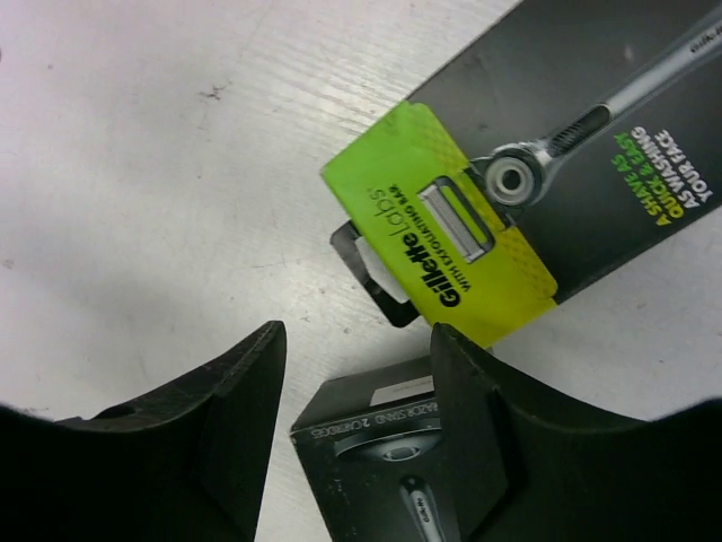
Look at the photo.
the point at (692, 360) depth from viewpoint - 0.21 meters
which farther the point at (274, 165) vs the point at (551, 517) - The point at (274, 165)
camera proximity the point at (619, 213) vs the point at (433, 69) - The point at (619, 213)
